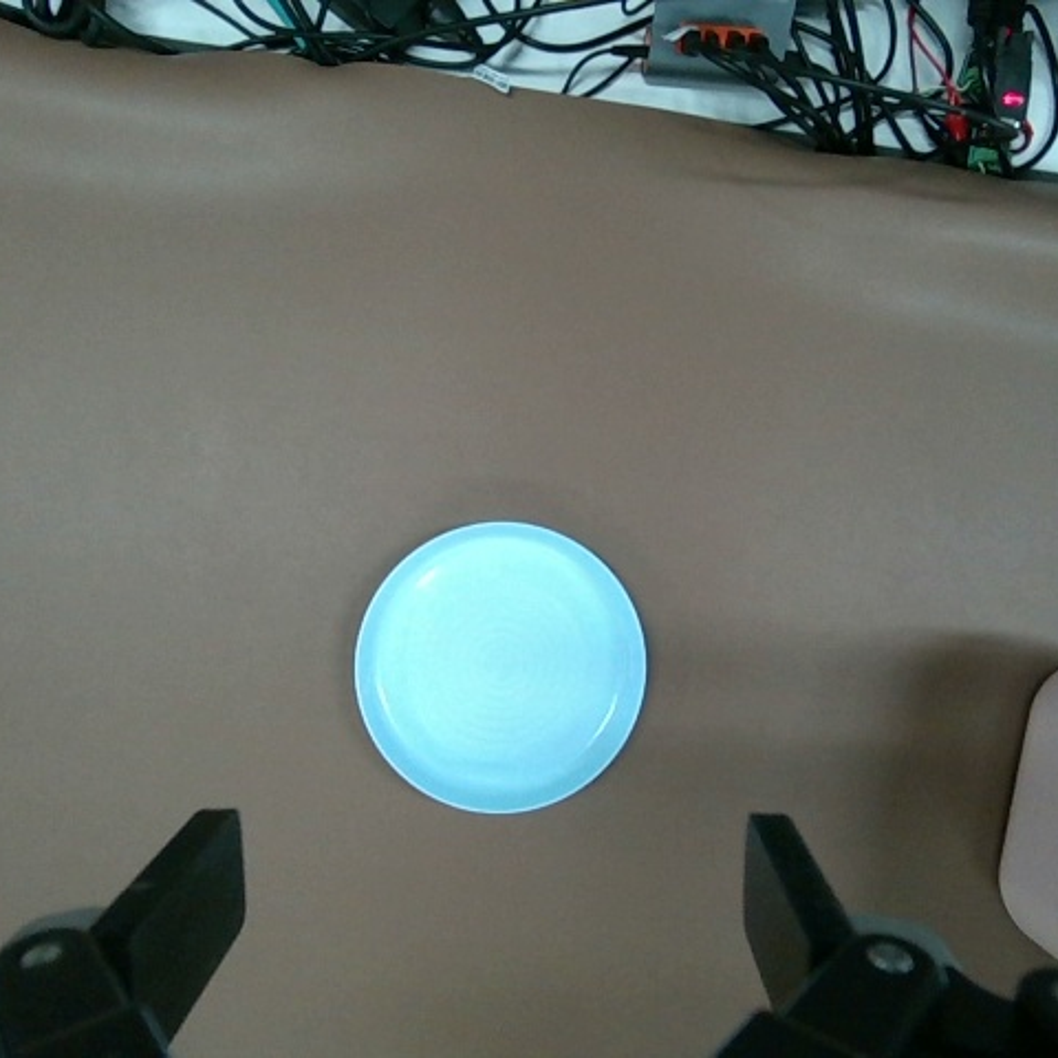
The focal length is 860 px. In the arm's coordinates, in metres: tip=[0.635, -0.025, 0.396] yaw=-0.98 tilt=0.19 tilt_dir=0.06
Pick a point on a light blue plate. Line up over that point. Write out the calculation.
Light blue plate: pixel (501, 668)
Spot straight below the gripper: (476, 678)
Gap right in the image: about 0.016 m
Gap up in the image: about 0.006 m
Image right, in the arm's axes = (cos(yaw), sin(yaw)) = (cos(-0.98), sin(-0.98)) = (0.557, -0.830)
Image up, in the arm's axes = (-sin(yaw), cos(yaw)) = (0.830, 0.557)
Move = gap right * image right + gap up * image up = 0.016 * (0.557, -0.830) + 0.006 * (0.830, 0.557) = (0.014, -0.010) m
Target = tip + move = (0.635, -0.025) + (0.014, -0.010) = (0.649, -0.035) m
Length of the move = sqrt(0.014^2 + (-0.010)^2) = 0.017 m
Lined up before moving (within 0.02 m)? 0.017 < 0.02, so yes
